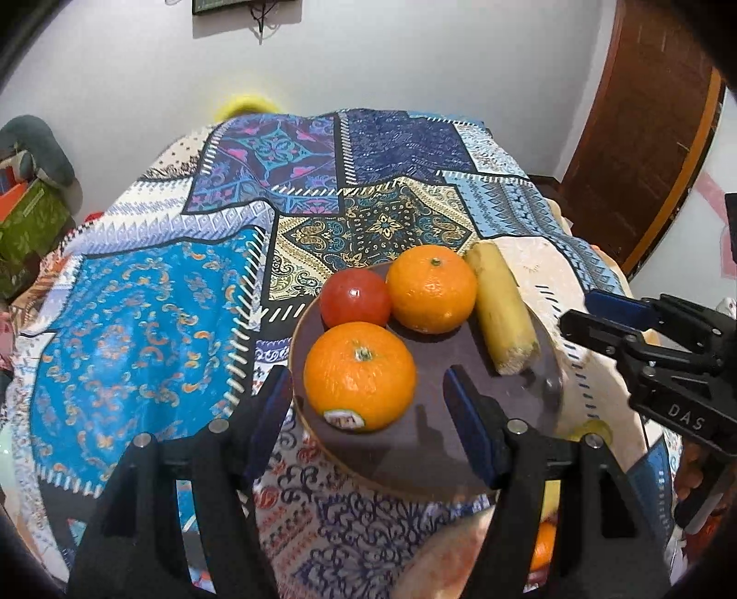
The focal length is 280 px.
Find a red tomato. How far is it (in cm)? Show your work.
Position in the image: (354, 298)
Endpoints: (318, 301), (390, 296)
Size in pixels = √((390 - 318)² + (301 - 296)²) = 72 px
Physical size ≈ 4.6 cm
Distance = focal length × physical size / size in pixels = 280 × 4.6 / 72 = 17.9 cm
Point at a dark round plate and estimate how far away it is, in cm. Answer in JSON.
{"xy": [431, 437], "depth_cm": 15.3}
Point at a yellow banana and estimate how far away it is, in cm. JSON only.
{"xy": [501, 308], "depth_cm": 18.0}
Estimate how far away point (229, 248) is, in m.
0.23
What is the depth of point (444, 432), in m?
0.16
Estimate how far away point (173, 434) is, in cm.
13.6
